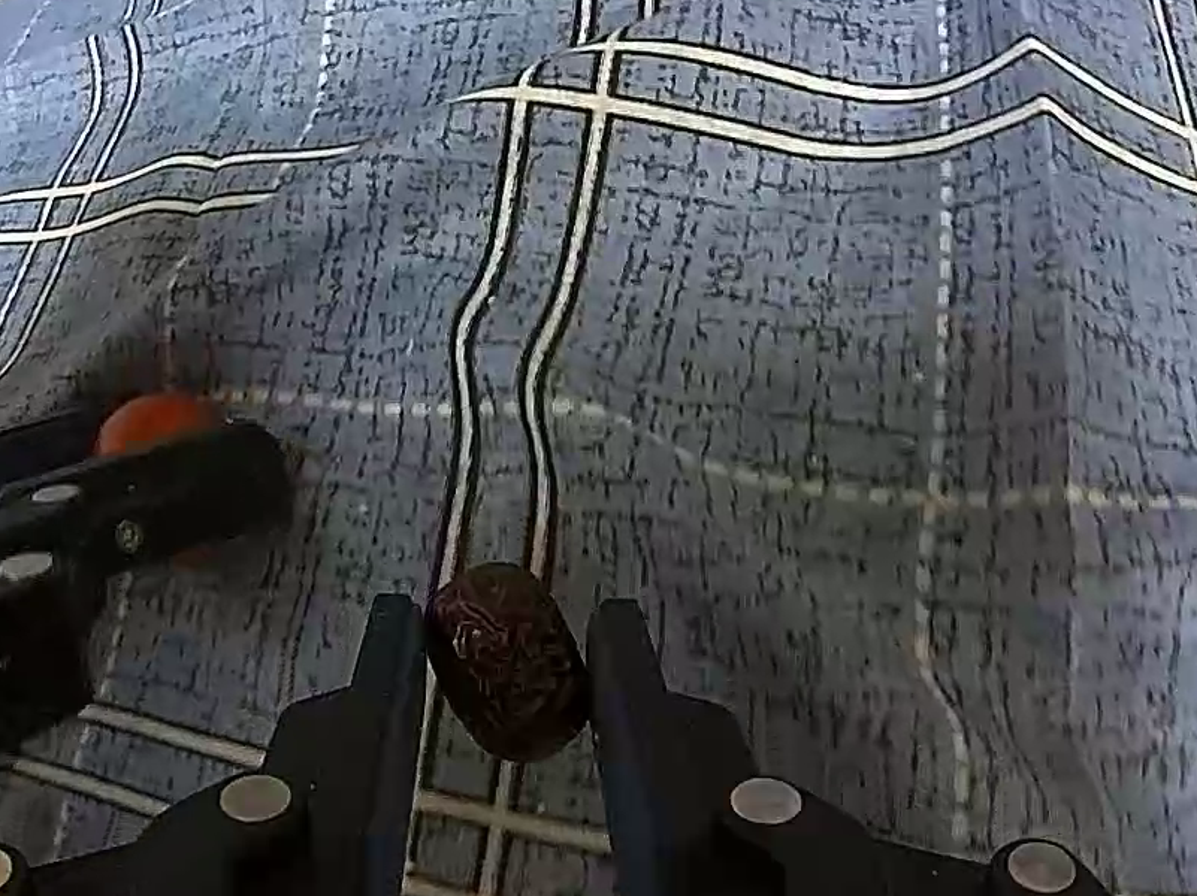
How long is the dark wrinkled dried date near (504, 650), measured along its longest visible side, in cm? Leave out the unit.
2.7
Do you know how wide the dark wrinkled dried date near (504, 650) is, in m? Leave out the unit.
0.018
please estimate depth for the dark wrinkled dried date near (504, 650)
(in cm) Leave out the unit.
11.5
